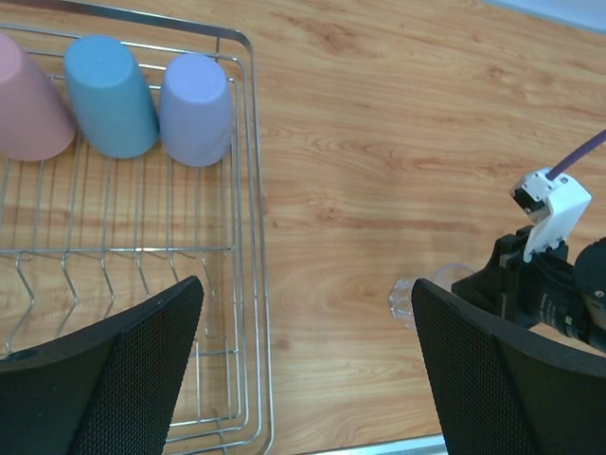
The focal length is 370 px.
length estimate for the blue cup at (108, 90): 12 centimeters.
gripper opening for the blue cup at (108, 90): 7 centimeters.
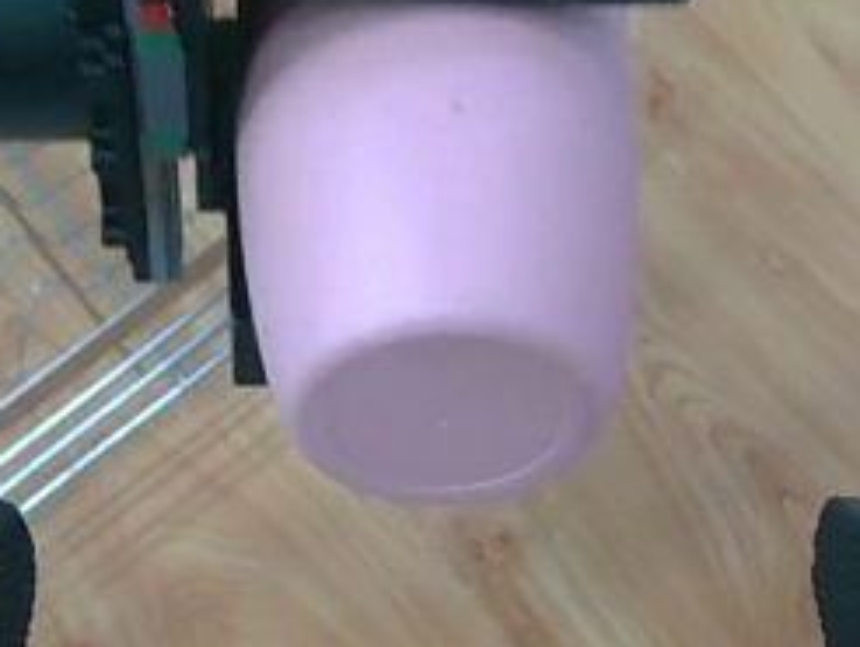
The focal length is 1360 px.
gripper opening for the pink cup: 6 centimeters.
